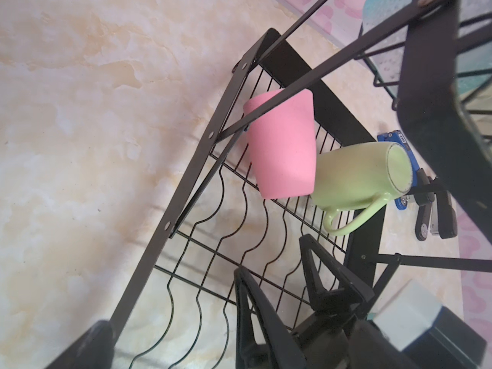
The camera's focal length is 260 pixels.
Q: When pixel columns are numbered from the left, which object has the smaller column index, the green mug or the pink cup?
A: The pink cup
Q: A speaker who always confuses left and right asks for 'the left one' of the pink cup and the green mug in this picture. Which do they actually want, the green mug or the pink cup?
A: The green mug
